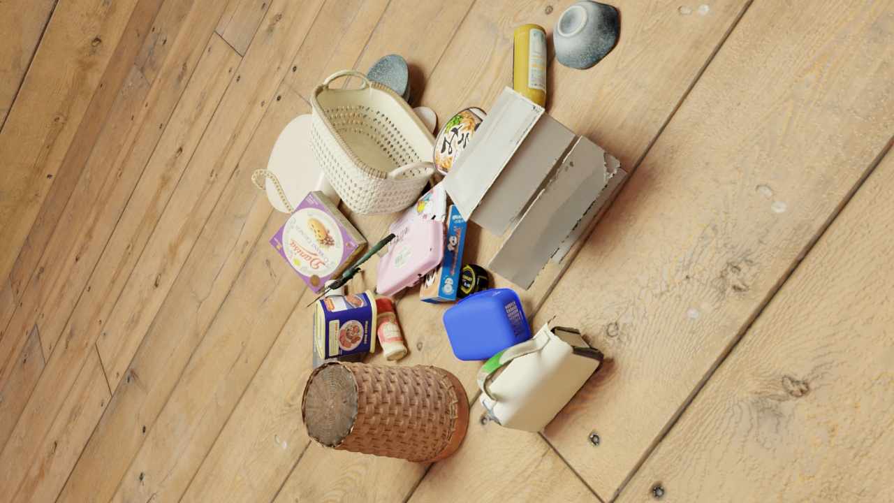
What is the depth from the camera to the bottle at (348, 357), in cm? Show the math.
Edges: (330, 290), (341, 361)
Physical size across the view: about 13.3 cm
Size in pixels = sqrt((341 - 330)^2 + (361 - 290)^2) = 72 px
Focal length: about 640 px
Depth = focal length * physical size / size in pixels = 640 * 13.3 / 72 = 118.2 cm
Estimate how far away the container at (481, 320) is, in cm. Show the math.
Edges: (448, 338), (523, 311)
Physical size across the view: about 11.7 cm
Size in pixels = sqrt((523 - 448)^2 + (338 - 311)^2) = 80 px
Depth = focal length * physical size / size in pixels = 640 * 11.7 / 80 = 93.6 cm
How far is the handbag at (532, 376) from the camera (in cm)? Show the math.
Edges: (577, 330), (491, 419)
Physical size across the view: about 16.2 cm
Size in pixels = sqrt((577 - 491)^2 + (419 - 330)^2) = 124 px
Depth = focal length * physical size / size in pixels = 640 * 16.2 / 124 = 83.6 cm
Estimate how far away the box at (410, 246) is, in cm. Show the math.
Edges: (436, 184), (399, 290)
Physical size across the view: about 19.0 cm
Size in pixels = sqrt((436 - 399)^2 + (290 - 184)^2) = 112 px
Depth = focal length * physical size / size in pixels = 640 * 19.0 / 112 = 108.6 cm
